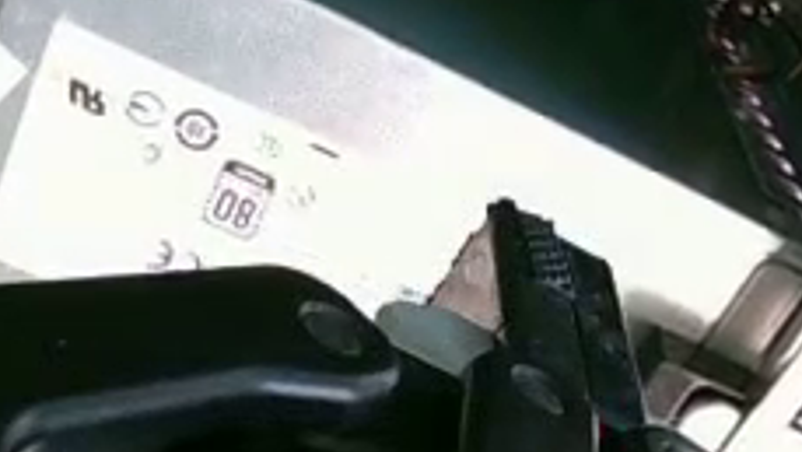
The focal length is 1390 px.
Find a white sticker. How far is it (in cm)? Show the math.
Position in the image: (138, 169)
Endpoints: (18, 135), (399, 288)
Size in the image = sqrt((399 - 18)^2 + (288 - 135)^2) = 411 px
True size ≈ 6.4 cm
Depth = focal length * true size / size in the image = 1390 * 6.4 / 411 = 21.6 cm
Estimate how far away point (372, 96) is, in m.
0.209
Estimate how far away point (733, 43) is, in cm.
30.2
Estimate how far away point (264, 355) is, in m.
0.104
